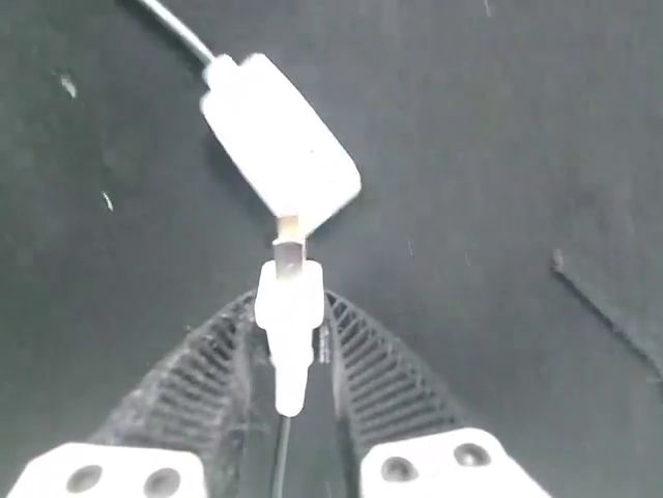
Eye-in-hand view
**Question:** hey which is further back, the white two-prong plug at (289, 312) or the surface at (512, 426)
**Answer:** the surface at (512, 426)

